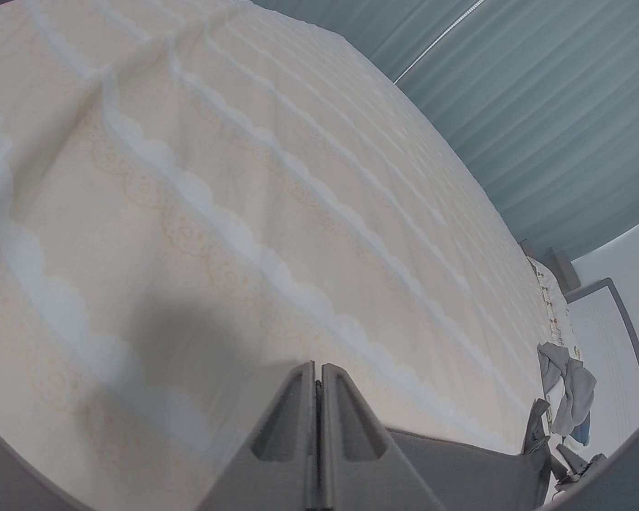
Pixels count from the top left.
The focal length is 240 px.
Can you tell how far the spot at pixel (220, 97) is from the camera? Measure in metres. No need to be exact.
about 0.15 metres
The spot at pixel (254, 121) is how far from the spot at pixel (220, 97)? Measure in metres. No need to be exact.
about 0.03 metres
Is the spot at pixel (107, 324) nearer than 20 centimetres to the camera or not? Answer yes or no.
yes
